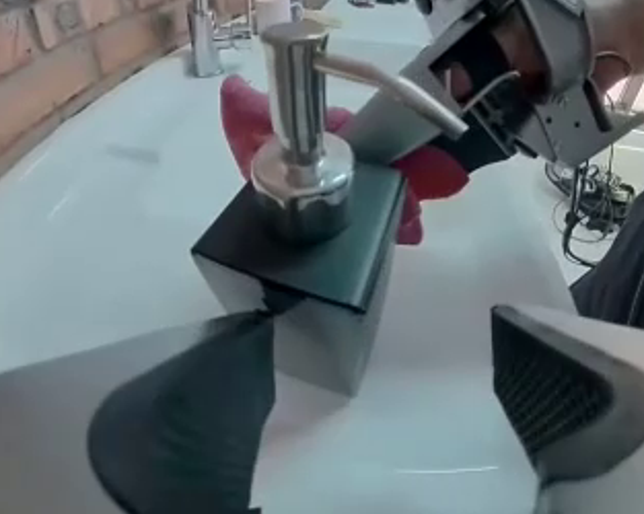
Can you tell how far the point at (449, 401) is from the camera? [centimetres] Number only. 18.4
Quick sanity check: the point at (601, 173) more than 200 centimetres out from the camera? No
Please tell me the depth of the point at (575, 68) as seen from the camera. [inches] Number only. 3.3
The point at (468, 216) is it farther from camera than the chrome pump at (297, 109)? Yes
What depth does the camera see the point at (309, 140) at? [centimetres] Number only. 8.4
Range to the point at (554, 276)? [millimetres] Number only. 212
